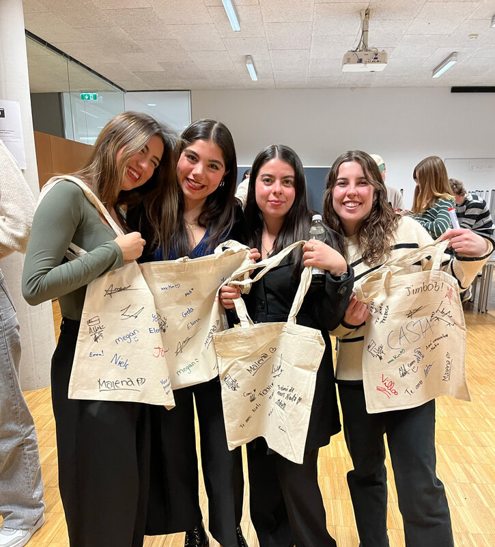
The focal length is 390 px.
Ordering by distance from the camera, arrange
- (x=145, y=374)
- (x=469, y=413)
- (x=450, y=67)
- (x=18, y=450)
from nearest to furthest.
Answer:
1. (x=145, y=374)
2. (x=18, y=450)
3. (x=469, y=413)
4. (x=450, y=67)

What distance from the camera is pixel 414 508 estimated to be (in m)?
1.11

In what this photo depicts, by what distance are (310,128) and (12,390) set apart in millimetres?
6867

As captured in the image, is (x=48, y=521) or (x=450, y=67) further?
(x=450, y=67)

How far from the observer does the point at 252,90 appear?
23.4 feet

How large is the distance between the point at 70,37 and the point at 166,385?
5.24m

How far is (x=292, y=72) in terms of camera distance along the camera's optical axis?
6.07 meters

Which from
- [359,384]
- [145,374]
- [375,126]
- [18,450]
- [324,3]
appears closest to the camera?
[145,374]

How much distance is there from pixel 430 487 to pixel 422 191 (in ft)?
9.23

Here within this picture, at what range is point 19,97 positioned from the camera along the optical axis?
2.57m

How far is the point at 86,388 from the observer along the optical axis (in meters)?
1.01

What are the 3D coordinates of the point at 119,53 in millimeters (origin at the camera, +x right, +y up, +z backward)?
(-1750, 2992, -5254)

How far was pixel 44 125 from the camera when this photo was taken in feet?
17.7

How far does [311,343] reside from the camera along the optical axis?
1.05 meters

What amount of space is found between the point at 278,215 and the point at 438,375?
683 mm

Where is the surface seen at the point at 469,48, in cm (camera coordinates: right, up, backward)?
(290, 294, -504)

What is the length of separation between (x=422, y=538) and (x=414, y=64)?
6.31 m

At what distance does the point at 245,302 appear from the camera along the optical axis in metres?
1.24

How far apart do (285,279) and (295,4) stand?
3844 millimetres

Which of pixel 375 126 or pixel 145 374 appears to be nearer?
pixel 145 374

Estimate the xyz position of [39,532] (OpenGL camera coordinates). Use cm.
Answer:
(-84, -105, -156)

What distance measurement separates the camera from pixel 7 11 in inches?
100

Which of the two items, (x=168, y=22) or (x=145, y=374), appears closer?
(x=145, y=374)
